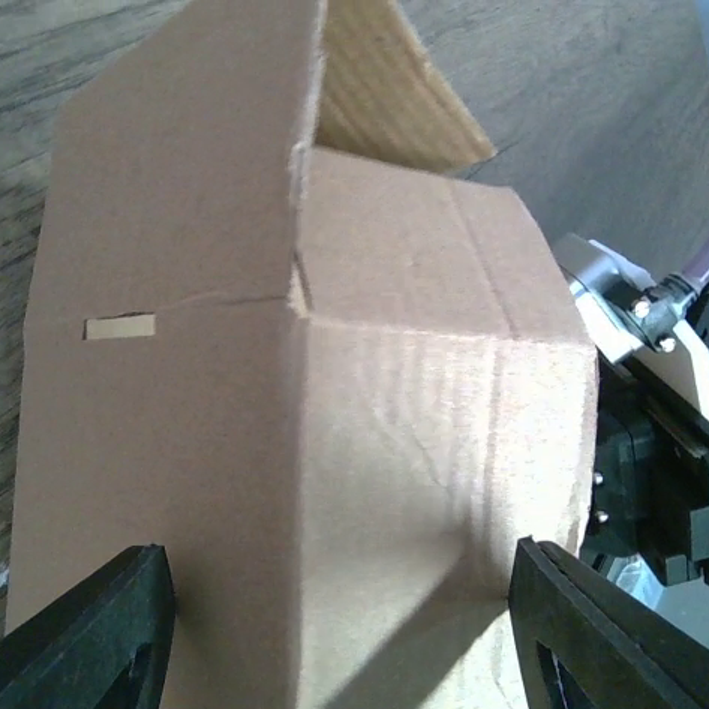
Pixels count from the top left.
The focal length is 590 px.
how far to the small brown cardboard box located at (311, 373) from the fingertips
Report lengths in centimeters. 3.7
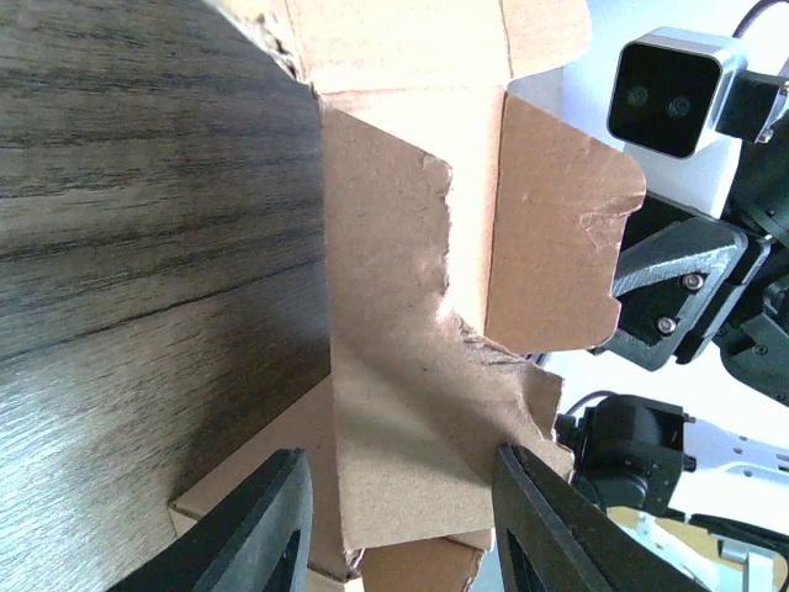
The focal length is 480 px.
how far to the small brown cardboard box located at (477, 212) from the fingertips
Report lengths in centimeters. 7.9
